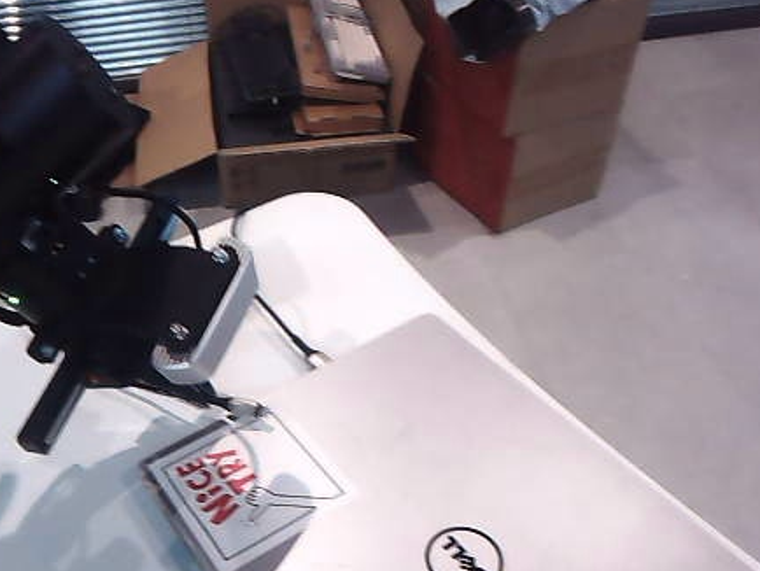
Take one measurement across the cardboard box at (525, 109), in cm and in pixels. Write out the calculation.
Real span: about 44.7 cm
Edges: (412, 109), (619, 109)
Apparent span = 619 - 412 = 207 px
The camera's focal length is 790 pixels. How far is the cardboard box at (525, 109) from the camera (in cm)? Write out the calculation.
Depth = focal length * real span / apparent span = 790 * 44.7 / 207 = 170.6 cm
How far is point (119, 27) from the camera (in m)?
2.119
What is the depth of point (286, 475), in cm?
45.9
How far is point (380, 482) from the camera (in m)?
0.452
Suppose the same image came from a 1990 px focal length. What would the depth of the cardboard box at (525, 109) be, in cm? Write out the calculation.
Depth = focal length * real span / apparent span = 1990 * 44.7 / 207 = 429.7 cm
